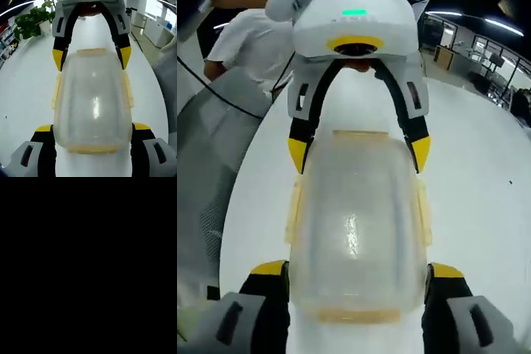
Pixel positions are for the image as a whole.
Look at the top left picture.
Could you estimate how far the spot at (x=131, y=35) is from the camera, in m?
1.676 m.
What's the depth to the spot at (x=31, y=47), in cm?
36.2 cm.
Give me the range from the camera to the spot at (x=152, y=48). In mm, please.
1433 mm.
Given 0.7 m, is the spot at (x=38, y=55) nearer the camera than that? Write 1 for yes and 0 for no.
1
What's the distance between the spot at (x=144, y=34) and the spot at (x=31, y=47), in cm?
327.9 cm.
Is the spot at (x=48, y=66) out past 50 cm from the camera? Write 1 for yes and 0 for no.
0
